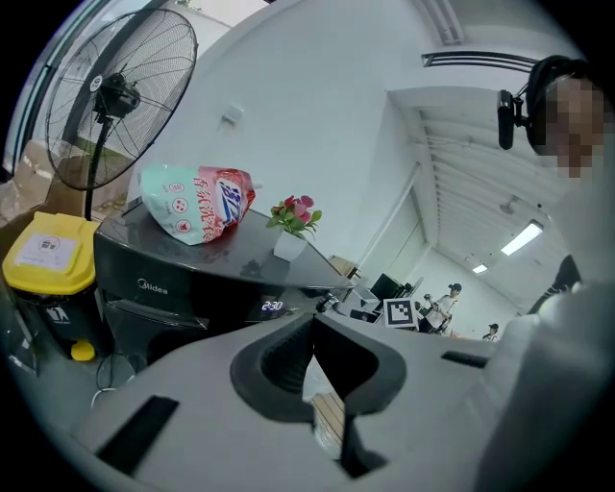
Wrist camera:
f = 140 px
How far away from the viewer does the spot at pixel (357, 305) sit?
around 1.363 m
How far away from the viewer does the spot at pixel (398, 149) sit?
around 1.325 m
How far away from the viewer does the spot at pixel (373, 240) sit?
around 1.886 m
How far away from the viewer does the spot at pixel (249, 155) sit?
around 0.746 m
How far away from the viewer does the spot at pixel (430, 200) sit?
around 2.372 m
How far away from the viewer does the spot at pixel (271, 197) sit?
around 0.950 m
